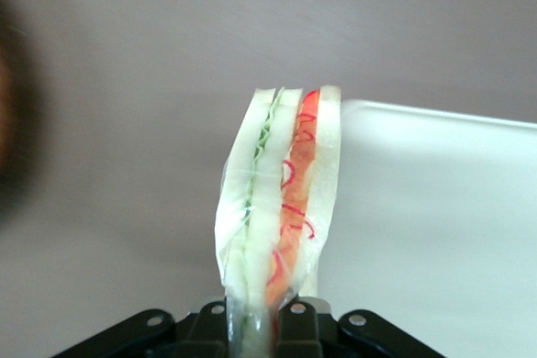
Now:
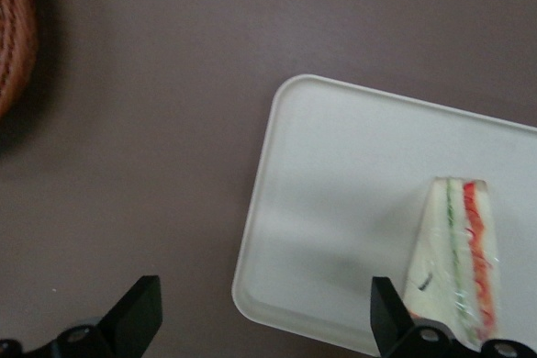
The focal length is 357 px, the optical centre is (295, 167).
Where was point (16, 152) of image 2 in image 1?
[8, 226]
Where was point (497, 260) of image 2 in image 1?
out of view
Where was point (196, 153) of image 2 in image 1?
hidden
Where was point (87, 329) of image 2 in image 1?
on the gripper
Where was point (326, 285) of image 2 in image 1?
hidden
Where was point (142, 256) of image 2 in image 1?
hidden
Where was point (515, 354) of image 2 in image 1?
on the gripper
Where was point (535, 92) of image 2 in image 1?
out of view
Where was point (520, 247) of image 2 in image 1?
out of view
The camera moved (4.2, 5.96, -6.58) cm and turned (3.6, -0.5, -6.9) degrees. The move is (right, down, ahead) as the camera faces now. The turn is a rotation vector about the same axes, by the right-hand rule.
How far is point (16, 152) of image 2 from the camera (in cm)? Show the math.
Same point in image 1: (8, 226)
Lens distortion: small
With the camera's turn undone = (8, 226) rotated by (-3.6, 0.5, 6.9) degrees = (4, 214)
Parallax in y = 214 - 152 = 62 px
Pixels from centre = 214 - 167 = 47 px
Depth = (focal length * move down - pixels from centre * move ahead) / parallax = (357 * 5.96 - 47 * (-6.58)) / 62 = (2127.72 - (-309.26)) / 62 = 2436.98 / 62 = 39.3 cm
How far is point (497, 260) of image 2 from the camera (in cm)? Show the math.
Same point in image 1: out of view, so can't triangulate
Depth ≈ 34.3 cm
